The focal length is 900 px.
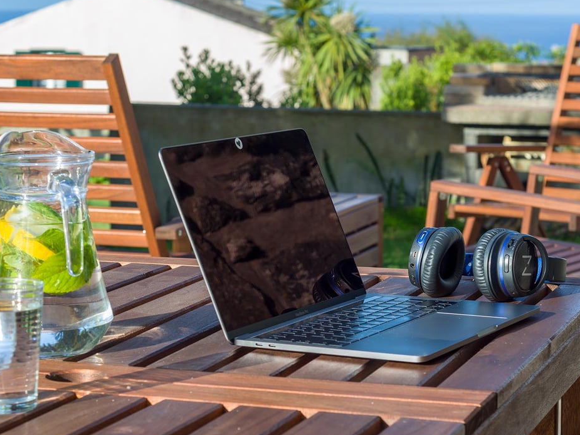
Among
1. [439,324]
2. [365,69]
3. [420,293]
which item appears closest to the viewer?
[439,324]

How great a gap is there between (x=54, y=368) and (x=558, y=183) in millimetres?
4752

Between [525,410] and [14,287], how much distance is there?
576 millimetres

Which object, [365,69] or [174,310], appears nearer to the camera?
[174,310]

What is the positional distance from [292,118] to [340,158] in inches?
18.6

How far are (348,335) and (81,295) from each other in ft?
1.09

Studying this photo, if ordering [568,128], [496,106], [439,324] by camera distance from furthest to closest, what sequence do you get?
[496,106], [568,128], [439,324]

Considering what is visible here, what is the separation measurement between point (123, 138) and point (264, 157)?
149 centimetres

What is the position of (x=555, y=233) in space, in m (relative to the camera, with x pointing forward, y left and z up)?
(6.11, -1.81, -0.11)

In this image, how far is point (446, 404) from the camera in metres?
0.89

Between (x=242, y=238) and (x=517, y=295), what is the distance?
41cm

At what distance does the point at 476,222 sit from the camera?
402cm

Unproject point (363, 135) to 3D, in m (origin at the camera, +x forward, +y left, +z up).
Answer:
(6.52, -0.54, 0.59)

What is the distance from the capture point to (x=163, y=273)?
1596 millimetres

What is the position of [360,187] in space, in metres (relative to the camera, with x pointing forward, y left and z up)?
(6.59, -0.52, 0.22)

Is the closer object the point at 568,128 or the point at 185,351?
the point at 185,351

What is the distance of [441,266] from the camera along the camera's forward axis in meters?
1.35

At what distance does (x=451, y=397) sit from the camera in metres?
0.90

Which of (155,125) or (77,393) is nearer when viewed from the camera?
(77,393)

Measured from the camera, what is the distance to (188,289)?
147 cm

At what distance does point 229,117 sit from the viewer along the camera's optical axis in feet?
22.4

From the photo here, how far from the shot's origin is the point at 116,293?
4.74ft

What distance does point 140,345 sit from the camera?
1139mm
